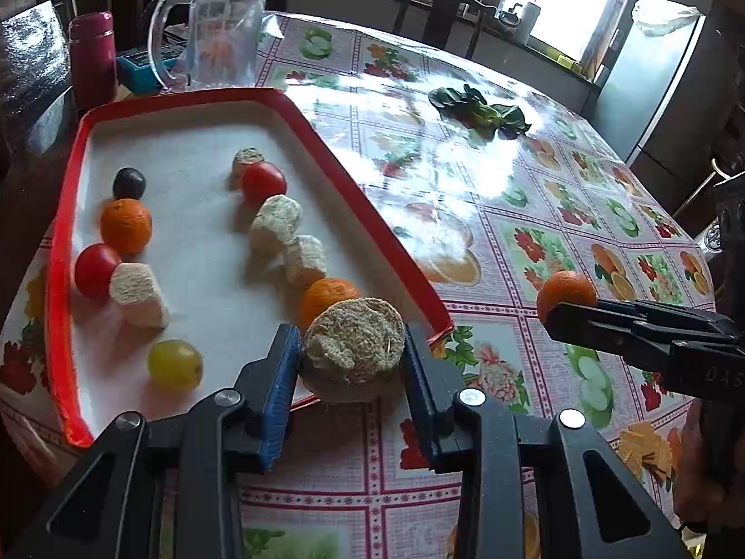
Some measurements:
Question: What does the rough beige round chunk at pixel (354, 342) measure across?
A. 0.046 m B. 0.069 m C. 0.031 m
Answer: C

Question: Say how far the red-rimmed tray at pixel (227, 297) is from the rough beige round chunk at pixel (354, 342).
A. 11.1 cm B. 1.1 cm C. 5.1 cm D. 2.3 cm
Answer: A

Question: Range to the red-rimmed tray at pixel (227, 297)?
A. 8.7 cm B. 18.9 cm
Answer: B

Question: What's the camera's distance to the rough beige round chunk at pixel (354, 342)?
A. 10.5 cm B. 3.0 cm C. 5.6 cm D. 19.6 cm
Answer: A

